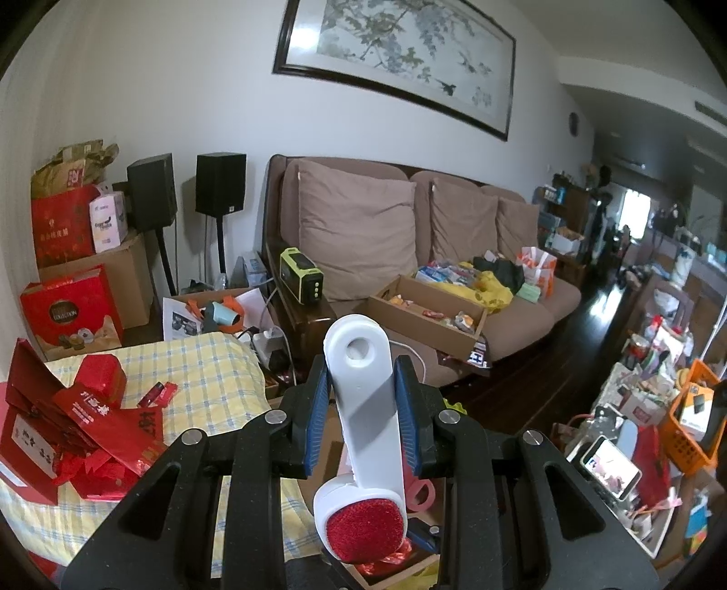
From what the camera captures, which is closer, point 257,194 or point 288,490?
point 288,490

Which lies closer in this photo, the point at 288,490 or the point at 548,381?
the point at 288,490

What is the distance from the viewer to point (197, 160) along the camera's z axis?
2.636ft

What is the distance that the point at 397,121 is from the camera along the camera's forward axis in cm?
126.9

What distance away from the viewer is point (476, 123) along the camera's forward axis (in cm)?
150.9

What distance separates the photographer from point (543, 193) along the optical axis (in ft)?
7.120

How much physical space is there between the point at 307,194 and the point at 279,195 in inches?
7.82

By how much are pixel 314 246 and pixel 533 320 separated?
3.327 ft

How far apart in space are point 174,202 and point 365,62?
3.527 feet

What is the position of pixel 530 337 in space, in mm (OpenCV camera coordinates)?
(758, 203, 1087)

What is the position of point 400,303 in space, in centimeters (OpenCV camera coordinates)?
(13.9, 3.9, 98.1)

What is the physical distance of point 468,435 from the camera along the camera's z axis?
0.068 metres

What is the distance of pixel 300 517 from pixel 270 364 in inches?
19.87

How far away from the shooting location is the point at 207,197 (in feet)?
2.819

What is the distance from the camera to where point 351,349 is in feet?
0.353

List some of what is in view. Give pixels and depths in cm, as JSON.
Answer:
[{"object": "lint brush", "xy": [363, 400], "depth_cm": 11.0}]

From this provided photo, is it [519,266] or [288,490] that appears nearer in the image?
[288,490]

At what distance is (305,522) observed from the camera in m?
0.227
